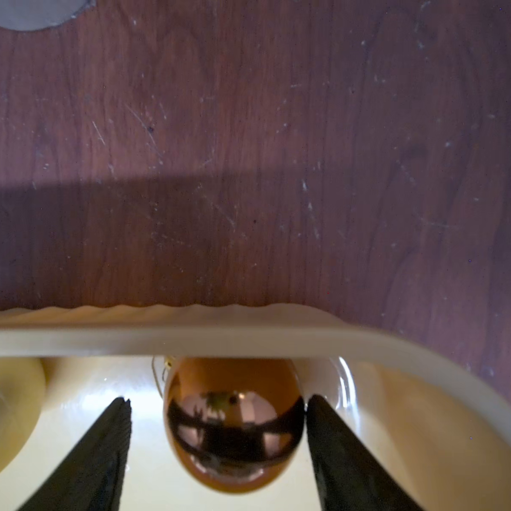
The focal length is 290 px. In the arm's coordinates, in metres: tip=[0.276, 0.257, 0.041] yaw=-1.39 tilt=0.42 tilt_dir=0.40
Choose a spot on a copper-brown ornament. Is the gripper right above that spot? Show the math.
Copper-brown ornament: at (234, 424)
Where the gripper would land: (221, 414)
Gap right in the image ≈ 0.006 m
Gap up in the image ≈ 0.008 m (measured parallel to the ground, though from here the point appears below the landing spot)
Image right, in the arm's axes = (cos(yaw), sin(yaw)) = (cos(-1.39), sin(-1.39)) = (0.180, -0.984)
Image up, in the arm's axes = (-sin(yaw), cos(yaw)) = (0.984, 0.180)
Move = gap right × image right + gap up × image up = 0.006 × (0.180, -0.984) + 0.008 × (0.984, 0.180) = (0.009, -0.004) m
Target = tip + move = (0.276, 0.257) + (0.009, -0.004) = (0.285, 0.253) m
Distance to move = √(0.009² + (-0.004)²) = 0.010 m
Lined up (within 0.02 m)? 0.010 < 0.02, so yes
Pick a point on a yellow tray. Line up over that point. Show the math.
Yellow tray: at (134, 343)
Where the gripper would land: (221, 414)
Gap right in the image ≈ -0.015 m
Gap up in the image ≈ 0.033 m
Image right, in the arm's axes = (cos(yaw), sin(yaw)) = (cos(-1.39), sin(-1.39)) = (0.180, -0.984)
Image up, in the arm's axes = (-sin(yaw), cos(yaw)) = (0.984, 0.180)
Move = gap right × image right + gap up × image up = -0.015 × (0.180, -0.984) + 0.033 × (0.984, 0.180) = (0.030, 0.021) m
Target = tip + move = (0.276, 0.257) + (0.030, 0.021) = (0.306, 0.278) m
Distance to move = √(0.030² + 0.021²) = 0.037 m
Lined up before the move (within 0.02 m)? 0.037 ≥ 0.02, so no
